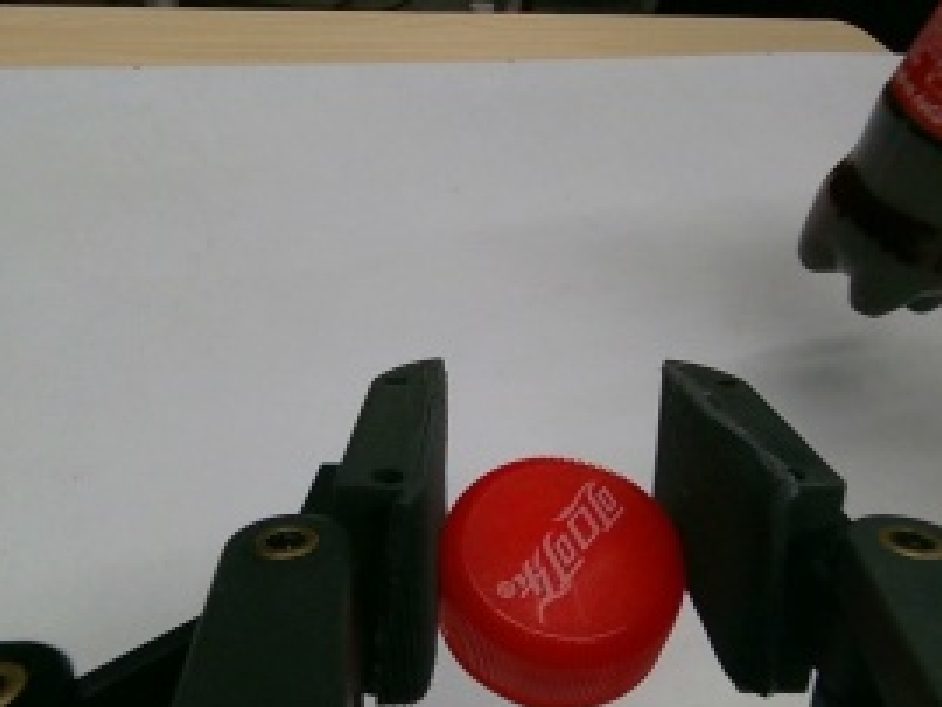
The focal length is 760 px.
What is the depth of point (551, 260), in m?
0.325
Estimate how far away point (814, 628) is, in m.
0.081
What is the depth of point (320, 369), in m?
0.263
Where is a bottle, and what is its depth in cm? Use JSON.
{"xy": [922, 173], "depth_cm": 24.5}
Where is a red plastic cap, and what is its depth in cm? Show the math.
Location: (562, 582)
Edge pixels: (444, 579), (686, 590)
Span in the image = √((686 - 444)² + (590 - 579)²) = 242 px
Actual span ≈ 2.9 cm
Distance = focal length × actual span / span in the image = 760 × 2.9 / 242 = 9.1 cm
